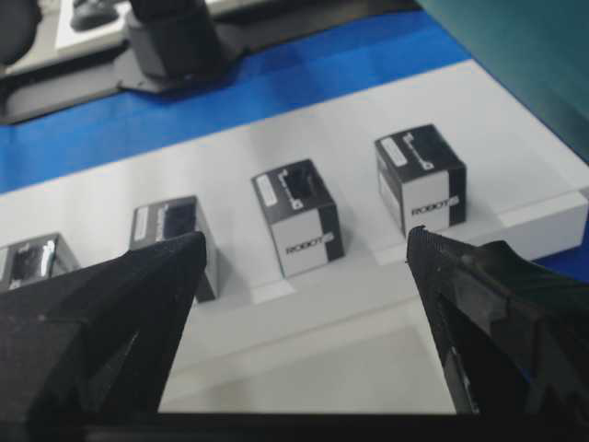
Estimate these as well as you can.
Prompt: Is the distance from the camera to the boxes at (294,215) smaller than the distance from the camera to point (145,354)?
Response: no

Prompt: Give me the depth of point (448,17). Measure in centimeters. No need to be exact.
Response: 85 centimeters

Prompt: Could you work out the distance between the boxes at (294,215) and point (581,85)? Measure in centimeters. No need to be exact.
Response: 38 centimeters

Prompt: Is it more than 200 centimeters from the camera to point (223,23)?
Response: no

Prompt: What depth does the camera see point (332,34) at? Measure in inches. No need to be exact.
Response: 35 inches

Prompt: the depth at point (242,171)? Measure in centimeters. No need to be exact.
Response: 54 centimeters

